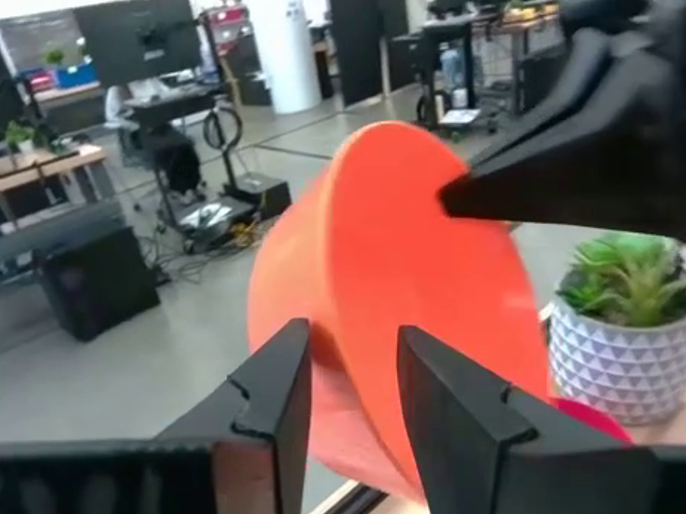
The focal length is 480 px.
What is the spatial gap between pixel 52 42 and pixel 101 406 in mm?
2635

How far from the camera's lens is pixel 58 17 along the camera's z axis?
3.164 meters

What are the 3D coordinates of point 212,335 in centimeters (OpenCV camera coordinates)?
(-63.5, 38.1, 229.3)

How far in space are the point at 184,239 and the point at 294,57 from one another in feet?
9.241

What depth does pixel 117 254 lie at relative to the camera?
2408 millimetres

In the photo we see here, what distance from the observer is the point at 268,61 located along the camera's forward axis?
16.786 feet

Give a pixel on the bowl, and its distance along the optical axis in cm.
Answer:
(399, 286), 19.1 cm

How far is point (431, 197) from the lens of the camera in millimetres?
185

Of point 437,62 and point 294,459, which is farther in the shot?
point 437,62

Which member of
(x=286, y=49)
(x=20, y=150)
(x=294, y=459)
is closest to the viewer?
(x=294, y=459)

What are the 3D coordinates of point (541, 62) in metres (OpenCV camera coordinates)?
(1.443, -1.418, 3.588)

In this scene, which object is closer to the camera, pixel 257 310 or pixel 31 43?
pixel 257 310

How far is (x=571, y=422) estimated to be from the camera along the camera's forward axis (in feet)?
0.217

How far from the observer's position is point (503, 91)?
4250 mm

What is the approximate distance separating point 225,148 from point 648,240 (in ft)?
9.645

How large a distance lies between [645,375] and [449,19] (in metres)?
4.328

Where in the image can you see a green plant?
(625, 329)

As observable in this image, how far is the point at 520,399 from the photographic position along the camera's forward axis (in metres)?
0.072

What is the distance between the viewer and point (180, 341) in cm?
229.5
